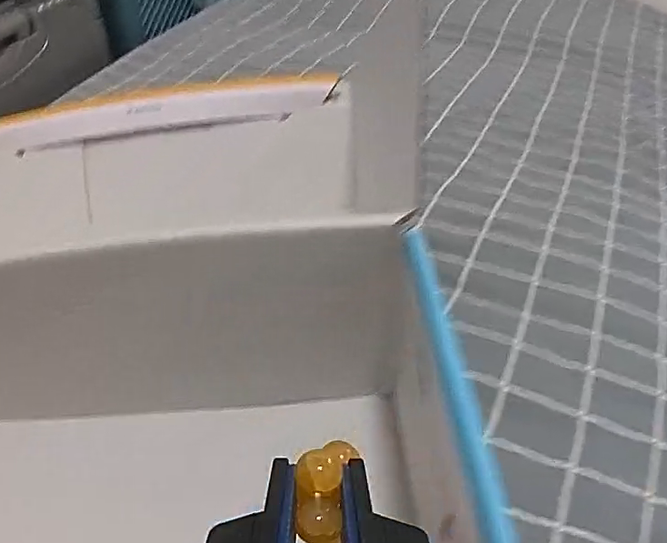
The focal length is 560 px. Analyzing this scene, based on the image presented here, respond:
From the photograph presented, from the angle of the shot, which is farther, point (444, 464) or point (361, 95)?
point (361, 95)

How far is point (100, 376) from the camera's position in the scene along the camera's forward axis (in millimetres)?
271

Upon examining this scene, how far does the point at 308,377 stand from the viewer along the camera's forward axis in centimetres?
28.7

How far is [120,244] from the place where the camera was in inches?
8.73

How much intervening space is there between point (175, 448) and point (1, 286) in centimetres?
12.5

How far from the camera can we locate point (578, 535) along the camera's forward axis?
23.2 cm

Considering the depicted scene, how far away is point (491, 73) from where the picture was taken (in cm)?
68.8

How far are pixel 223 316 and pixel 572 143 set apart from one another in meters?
0.45

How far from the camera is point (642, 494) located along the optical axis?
24.6 centimetres

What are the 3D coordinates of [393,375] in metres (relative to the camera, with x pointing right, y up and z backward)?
(0.031, -0.054, -0.290)

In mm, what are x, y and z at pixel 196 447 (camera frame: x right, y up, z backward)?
(-72, -92, -279)

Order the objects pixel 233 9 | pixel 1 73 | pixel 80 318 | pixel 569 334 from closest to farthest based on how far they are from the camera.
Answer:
pixel 80 318 < pixel 569 334 < pixel 1 73 < pixel 233 9

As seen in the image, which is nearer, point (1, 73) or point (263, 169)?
point (263, 169)

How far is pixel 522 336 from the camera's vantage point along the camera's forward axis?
0.34 meters

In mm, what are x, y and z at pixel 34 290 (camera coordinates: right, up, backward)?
(-136, -6, -230)

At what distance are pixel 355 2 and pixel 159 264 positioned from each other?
795mm

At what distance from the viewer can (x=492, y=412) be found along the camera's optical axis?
290 mm

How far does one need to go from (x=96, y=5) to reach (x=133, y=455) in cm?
77.4

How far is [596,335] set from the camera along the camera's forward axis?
33.6 centimetres

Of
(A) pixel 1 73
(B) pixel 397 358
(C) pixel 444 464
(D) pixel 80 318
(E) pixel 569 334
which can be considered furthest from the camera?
(A) pixel 1 73

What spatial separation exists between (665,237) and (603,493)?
0.893ft

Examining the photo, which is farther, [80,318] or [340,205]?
[340,205]

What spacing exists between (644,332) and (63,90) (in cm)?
82.0
